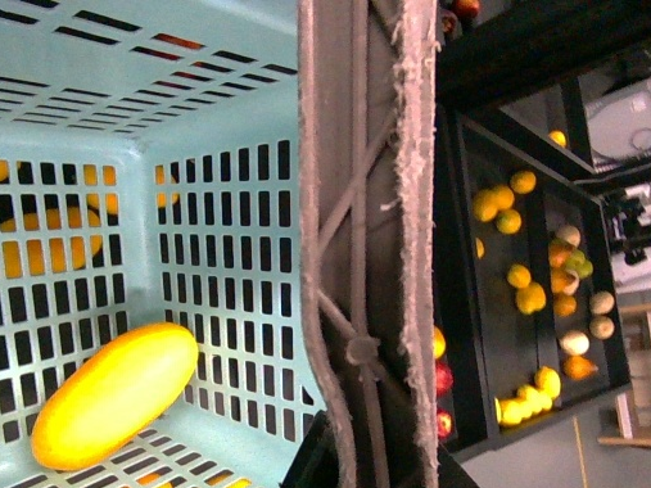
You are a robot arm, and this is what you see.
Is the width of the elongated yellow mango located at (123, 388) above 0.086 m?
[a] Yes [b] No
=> b
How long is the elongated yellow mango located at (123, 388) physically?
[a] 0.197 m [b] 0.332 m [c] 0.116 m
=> c
